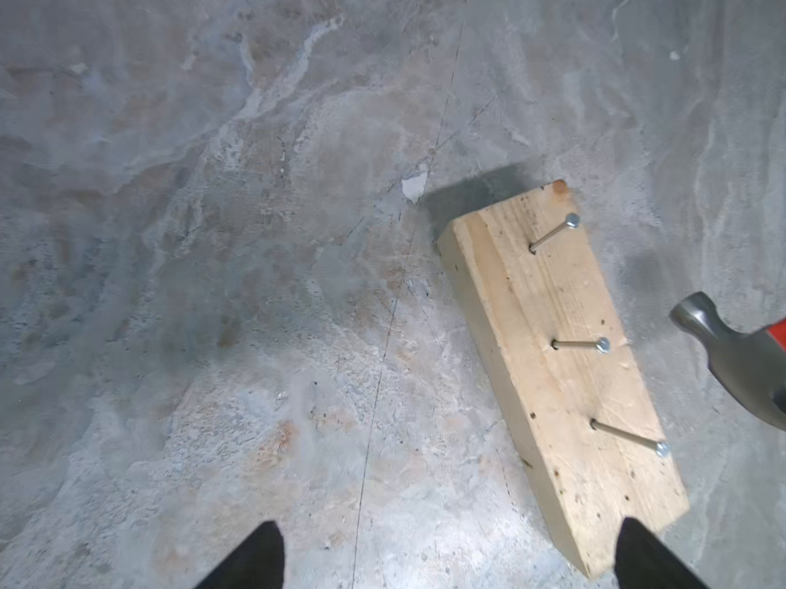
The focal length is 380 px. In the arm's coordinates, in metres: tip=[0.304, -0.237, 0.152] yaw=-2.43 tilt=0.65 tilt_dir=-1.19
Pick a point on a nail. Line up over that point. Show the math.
Nail: pixel (570, 219)
Going straight down, the gripper lands at: (394, 443)
Offset right in the picture ≈ 0.085 m
Offset up in the picture ≈ 0.114 m
Picture right, in the arm's axes = (cos(yaw), sin(yaw)) = (cos(-2.43), sin(-2.43)) = (-0.757, -0.653)
Picture up, in the arm's axes = (-sin(yaw), cos(yaw)) = (0.653, -0.757)
Move = offset right * picture right + offset up * picture up = 0.085 * (-0.757, -0.653) + 0.114 * (0.653, -0.757) = (0.010, -0.142) m
Goal = tip + move = (0.304, -0.237) + (0.010, -0.142) = (0.314, -0.379) m
Length of the move = sqrt(0.010^2 + (-0.142)^2) = 0.142 m
Already lined up (within 0.02 m)? 0.142 >= 0.02, so no
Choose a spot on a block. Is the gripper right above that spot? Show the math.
Block: pixel (532, 299)
Going straight down, the gripper lands at: (394, 443)
Offset right in the picture ≈ 0.071 m
Offset up in the picture ≈ 0.076 m
Picture right, in the arm's axes = (cos(yaw), sin(yaw)) = (cos(-2.43), sin(-2.43)) = (-0.757, -0.653)
Picture up, in the arm's axes = (-sin(yaw), cos(yaw)) = (0.653, -0.757)
Move = offset right * picture right + offset up * picture up = 0.071 * (-0.757, -0.653) + 0.076 * (0.653, -0.757) = (-0.004, -0.104) m
Goal = tip + move = (0.304, -0.237) + (-0.004, -0.104) = (0.300, -0.341) m
Length of the move = sqrt((-0.004)^2 + (-0.104)^2) = 0.104 m
Lined up (within 0.02 m)? 0.104 >= 0.02, so no
